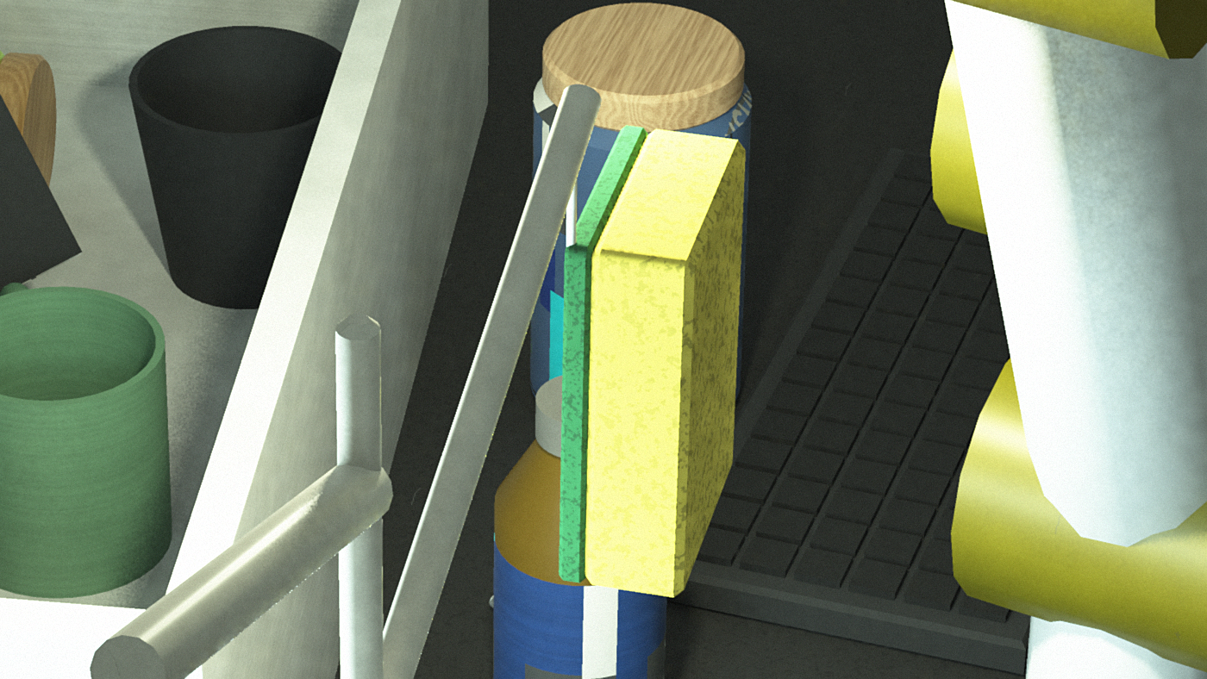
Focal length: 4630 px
Question: Estimate depth: the sponge near (650, 359). Round it. Use a full sentence.
Answer: The distance from the camera to the sponge near (650, 359) comes out to 3 ft.

Question: Estimate depth: the spot at pixel (547, 476). Round it. Use a full sentence.
Answer: The distance from the camera to the spot at pixel (547, 476) comes out to 5 ft.

Question: Estimate depth: the mug near (84, 449). Round it. Use a full sentence.
Answer: The distance from the camera to the mug near (84, 449) comes out to 5 ft.

Question: Estimate depth: the spot at pixel (97, 316). Round it. Use a full sentence.
Answer: The distance from the camera to the spot at pixel (97, 316) comes out to 5 ft.

